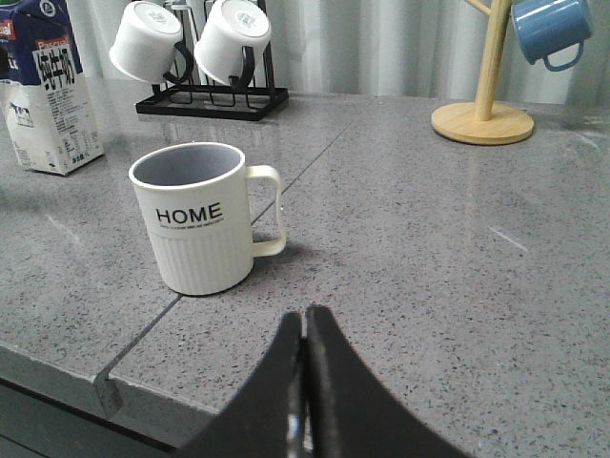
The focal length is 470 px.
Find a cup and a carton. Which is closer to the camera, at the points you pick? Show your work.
Cup: at (214, 250), depth ≈ 34.1 cm
Carton: at (45, 100), depth ≈ 52.8 cm
Depths: 34.1 < 52.8
Closer: cup
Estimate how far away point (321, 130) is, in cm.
66.0
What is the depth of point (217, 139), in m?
0.650
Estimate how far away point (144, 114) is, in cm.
76.7
